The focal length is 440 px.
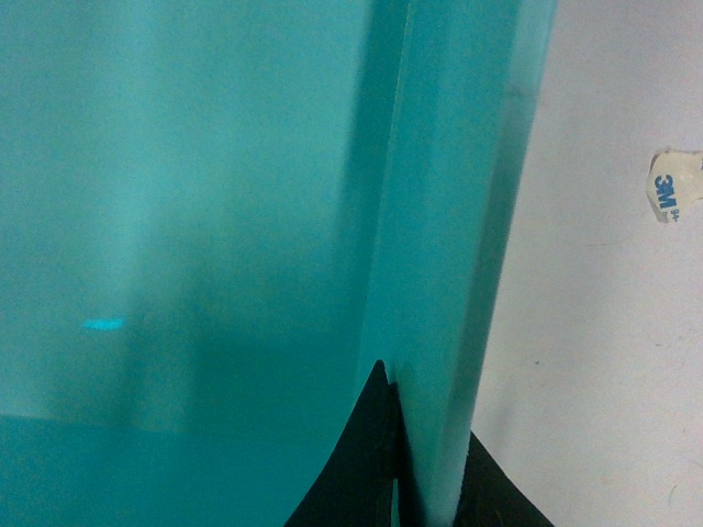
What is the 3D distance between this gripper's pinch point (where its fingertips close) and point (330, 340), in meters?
0.065

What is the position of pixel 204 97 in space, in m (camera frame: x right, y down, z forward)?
(-0.052, -0.060, 0.146)

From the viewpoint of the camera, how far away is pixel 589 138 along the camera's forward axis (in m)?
0.164

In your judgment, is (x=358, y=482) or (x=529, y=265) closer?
(x=358, y=482)

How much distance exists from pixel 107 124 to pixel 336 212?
8.4cm

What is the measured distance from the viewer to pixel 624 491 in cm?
18.9

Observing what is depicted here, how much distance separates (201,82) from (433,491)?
13.9 cm

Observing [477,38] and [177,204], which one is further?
[177,204]

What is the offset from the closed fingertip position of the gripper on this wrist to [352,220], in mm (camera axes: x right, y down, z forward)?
(-12, -42, 55)

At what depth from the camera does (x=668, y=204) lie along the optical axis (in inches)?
6.68

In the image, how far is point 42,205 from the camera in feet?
0.499

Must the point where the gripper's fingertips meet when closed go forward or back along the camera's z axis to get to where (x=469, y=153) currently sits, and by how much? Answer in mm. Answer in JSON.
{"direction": "back", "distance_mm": 28}

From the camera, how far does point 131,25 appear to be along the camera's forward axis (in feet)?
0.469

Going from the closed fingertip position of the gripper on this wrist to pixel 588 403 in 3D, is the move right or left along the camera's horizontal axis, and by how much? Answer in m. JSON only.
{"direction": "right", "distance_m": 0.085}

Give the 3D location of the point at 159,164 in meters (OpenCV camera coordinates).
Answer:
(-0.070, -0.038, 0.152)

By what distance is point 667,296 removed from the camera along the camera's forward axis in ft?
0.577

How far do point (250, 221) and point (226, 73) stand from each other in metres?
0.050

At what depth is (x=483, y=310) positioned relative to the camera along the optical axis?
0.062 m

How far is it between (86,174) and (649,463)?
0.822ft

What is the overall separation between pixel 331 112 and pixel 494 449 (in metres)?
0.148

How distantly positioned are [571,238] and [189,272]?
14.4 centimetres

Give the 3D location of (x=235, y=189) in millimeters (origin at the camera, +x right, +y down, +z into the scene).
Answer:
(-44, -30, 154)

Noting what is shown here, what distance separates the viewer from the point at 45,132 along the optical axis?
14.8 centimetres

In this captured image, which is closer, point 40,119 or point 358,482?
point 358,482

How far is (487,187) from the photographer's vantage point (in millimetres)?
61
